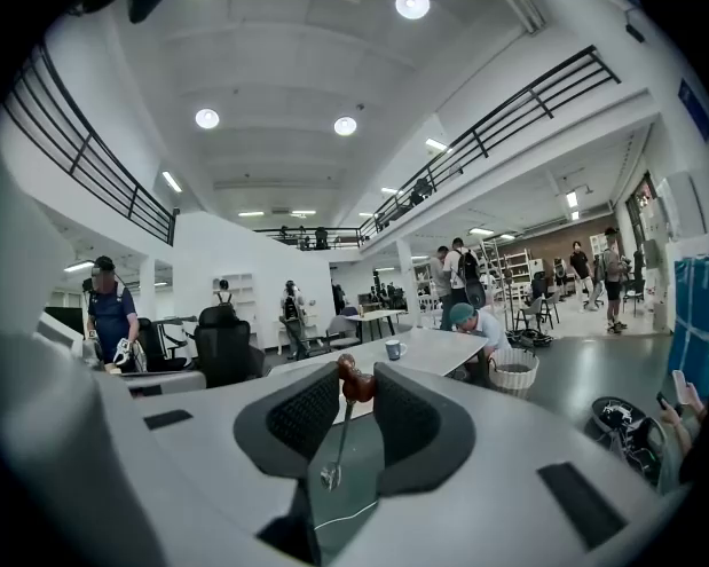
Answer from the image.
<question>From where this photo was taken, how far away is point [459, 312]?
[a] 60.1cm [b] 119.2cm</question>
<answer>[b] 119.2cm</answer>
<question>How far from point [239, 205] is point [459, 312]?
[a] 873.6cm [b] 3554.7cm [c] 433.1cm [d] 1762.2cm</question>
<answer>[a] 873.6cm</answer>
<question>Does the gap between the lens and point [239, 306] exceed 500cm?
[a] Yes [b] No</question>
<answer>[b] No</answer>
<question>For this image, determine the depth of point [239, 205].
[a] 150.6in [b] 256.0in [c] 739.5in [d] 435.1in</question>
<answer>[b] 256.0in</answer>
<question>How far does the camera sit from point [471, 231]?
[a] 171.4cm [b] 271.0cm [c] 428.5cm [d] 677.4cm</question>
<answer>[c] 428.5cm</answer>
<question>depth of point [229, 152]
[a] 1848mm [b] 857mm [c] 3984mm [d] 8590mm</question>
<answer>[c] 3984mm</answer>
